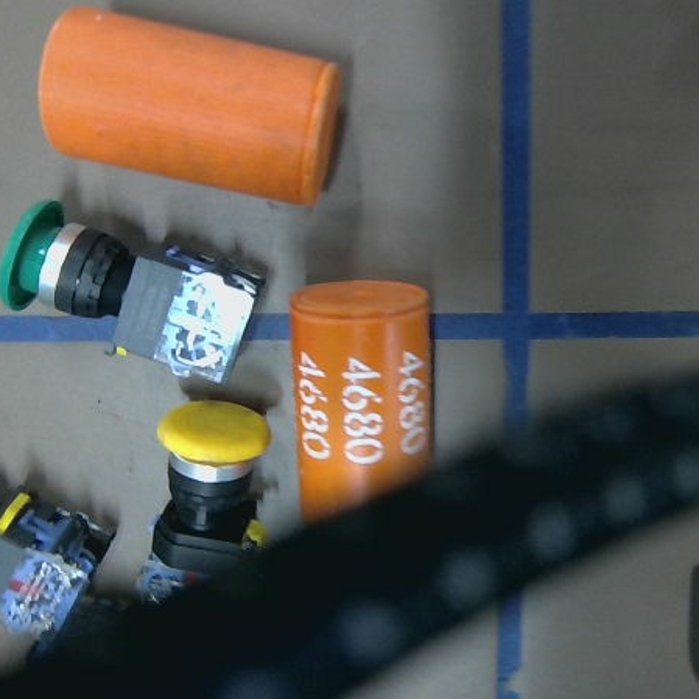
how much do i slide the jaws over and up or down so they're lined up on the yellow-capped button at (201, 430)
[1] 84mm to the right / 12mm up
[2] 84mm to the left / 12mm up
2

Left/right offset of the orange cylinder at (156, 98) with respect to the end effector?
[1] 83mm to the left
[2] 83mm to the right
1

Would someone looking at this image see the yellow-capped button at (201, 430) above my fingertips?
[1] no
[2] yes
2

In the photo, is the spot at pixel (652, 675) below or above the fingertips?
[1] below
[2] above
1

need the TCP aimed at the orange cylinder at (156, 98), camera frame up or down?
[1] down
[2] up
2

